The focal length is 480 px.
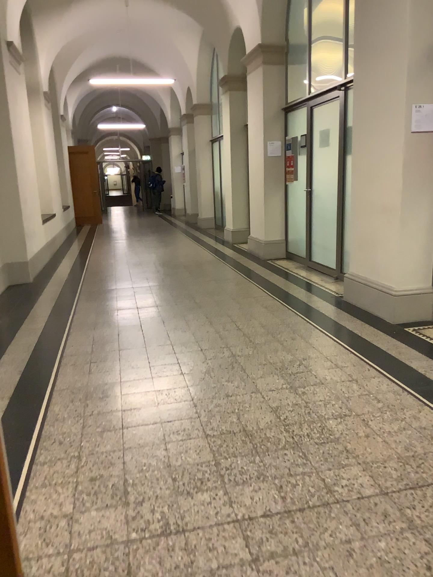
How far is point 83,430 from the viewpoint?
8.00 feet

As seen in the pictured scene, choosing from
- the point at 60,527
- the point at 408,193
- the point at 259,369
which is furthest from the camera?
the point at 408,193

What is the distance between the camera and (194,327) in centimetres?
411

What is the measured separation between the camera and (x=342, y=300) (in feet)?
15.5

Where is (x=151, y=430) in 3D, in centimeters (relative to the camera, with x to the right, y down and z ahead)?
(-33, 75, 242)

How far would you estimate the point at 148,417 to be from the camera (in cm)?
256

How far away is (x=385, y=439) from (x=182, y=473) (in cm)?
96

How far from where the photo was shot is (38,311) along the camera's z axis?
15.7 feet

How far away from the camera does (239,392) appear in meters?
2.83

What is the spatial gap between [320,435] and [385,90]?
9.42 feet

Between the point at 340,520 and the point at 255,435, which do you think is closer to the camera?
the point at 340,520

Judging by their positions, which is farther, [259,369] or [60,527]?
[259,369]

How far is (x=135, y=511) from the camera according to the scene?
183 cm

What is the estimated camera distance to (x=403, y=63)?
3584 mm

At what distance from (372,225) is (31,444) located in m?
3.24

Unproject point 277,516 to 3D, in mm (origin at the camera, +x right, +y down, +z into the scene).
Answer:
(229, 868, 1773)

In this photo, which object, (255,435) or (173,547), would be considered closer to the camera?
(173,547)

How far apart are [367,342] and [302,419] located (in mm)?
1299

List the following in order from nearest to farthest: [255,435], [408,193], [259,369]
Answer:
[255,435] < [259,369] < [408,193]

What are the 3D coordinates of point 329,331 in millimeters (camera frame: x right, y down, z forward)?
(913, 395, 3842)

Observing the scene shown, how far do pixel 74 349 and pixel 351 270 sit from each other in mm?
2744

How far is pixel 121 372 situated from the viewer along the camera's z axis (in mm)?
3188

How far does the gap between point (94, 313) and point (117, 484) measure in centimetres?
273
